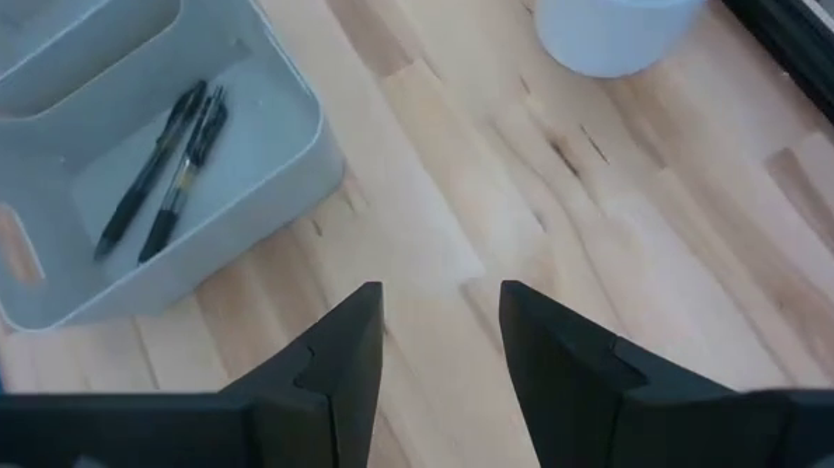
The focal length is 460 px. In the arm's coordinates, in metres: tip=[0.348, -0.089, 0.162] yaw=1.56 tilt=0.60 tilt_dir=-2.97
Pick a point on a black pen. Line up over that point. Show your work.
Black pen: pixel (187, 105)
Going straight down, the gripper lands at: (449, 315)
Offset right in the picture ≈ -0.182 m
Offset up in the picture ≈ 0.144 m
Picture right, in the arm's axes = (cos(yaw), sin(yaw)) = (cos(1.56), sin(1.56)) = (0.011, 1.000)
Picture up, in the arm's axes = (-sin(yaw), cos(yaw)) = (-1.000, 0.011)
Move = offset right · picture right + offset up · picture up = -0.182 · (0.011, 1.000) + 0.144 · (-1.000, 0.011) = (-0.146, -0.180) m
New position = tip + move = (0.348, -0.089) + (-0.146, -0.180) = (0.202, -0.269) m
Distance to move = √((-0.146)² + (-0.180)²) = 0.232 m
Lined up to begin with (within 0.02 m)? 0.232 ≥ 0.02, so no
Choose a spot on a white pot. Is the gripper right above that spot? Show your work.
White pot: pixel (610, 28)
Going straight down, the gripper lands at: (449, 315)
Offset right in the picture ≈ 0.093 m
Offset up in the picture ≈ 0.157 m
Picture right, in the arm's axes = (cos(yaw), sin(yaw)) = (cos(1.56), sin(1.56)) = (0.011, 1.000)
Picture up, in the arm's axes = (-sin(yaw), cos(yaw)) = (-1.000, 0.011)
Move = offset right · picture right + offset up · picture up = 0.093 · (0.011, 1.000) + 0.157 · (-1.000, 0.011) = (-0.156, 0.095) m
New position = tip + move = (0.348, -0.089) + (-0.156, 0.095) = (0.192, 0.006) m
Distance to move = √((-0.156)² + 0.095²) = 0.183 m
Lined up (within 0.02 m)? 0.183 ≥ 0.02, so no
